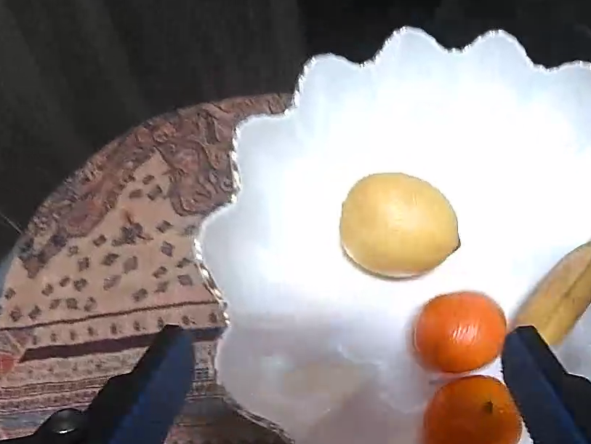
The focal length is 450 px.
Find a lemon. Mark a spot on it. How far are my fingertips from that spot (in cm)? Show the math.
Where the fingertips would meet: at (347, 327), depth ≈ 13.1 cm
Lemon: at (397, 224), depth ≈ 21.2 cm
Forward = object depth − fingertip depth = 21.2 − 13.1 = 8.1 cm
Right of the fingertips ≈ 2.4 cm
Down from the fingertips ≈ -2.8 cm
Total distance = √(forward² + right² + down²) = √(8.1² + 2.4² + (-2.8)²) = 8.9 cm
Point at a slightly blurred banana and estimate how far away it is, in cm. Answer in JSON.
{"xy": [565, 292], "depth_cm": 21.5}
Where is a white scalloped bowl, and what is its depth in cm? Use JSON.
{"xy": [427, 110], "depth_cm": 27.3}
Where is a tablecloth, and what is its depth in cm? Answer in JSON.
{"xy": [99, 255], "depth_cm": 25.9}
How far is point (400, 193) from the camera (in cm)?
21.5
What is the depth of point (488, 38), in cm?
26.3
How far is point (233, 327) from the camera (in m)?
0.182
